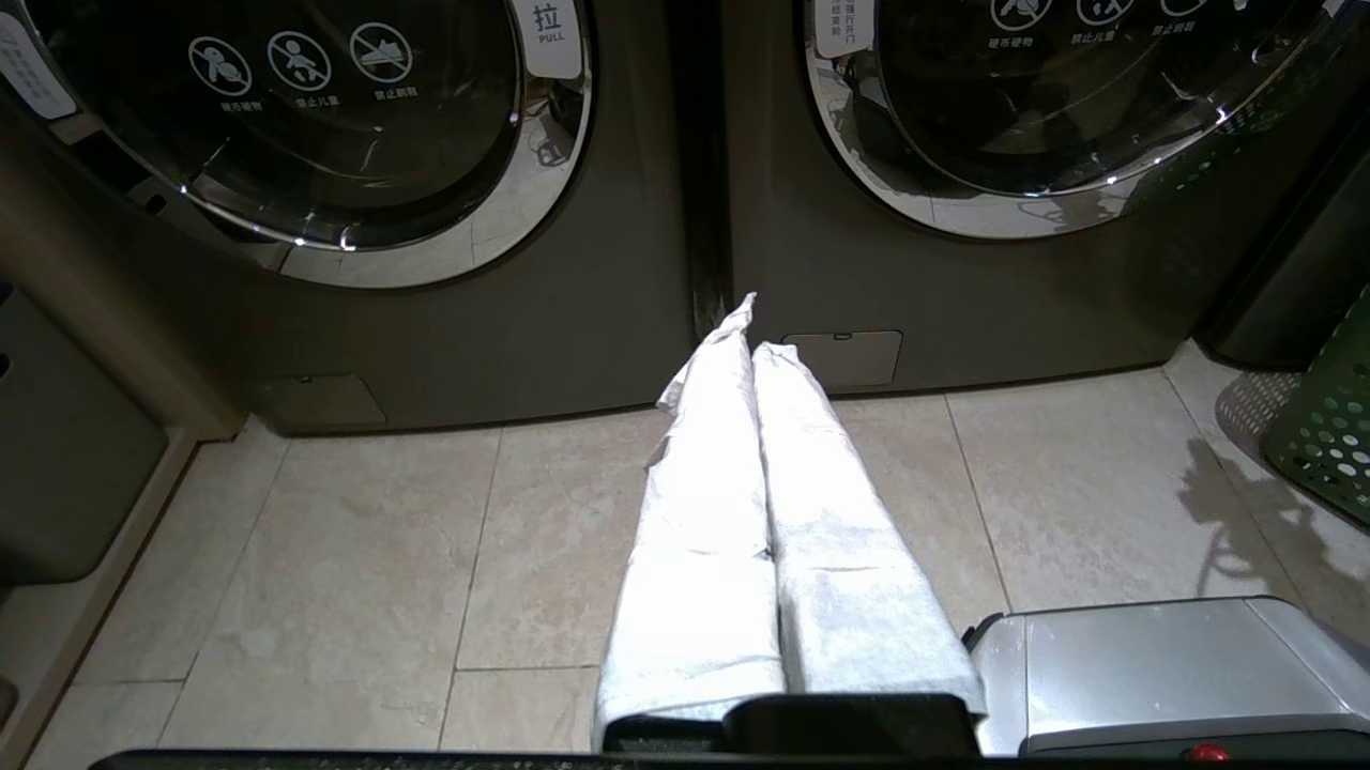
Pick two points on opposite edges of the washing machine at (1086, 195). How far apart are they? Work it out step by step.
Actual span ≈ 66.6 cm
Opposite edges: (729, 195), (1288, 195)
Span in the image = 1288 − 729 = 559 px
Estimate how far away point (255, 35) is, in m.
0.62
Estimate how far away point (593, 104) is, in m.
0.70
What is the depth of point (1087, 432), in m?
1.00
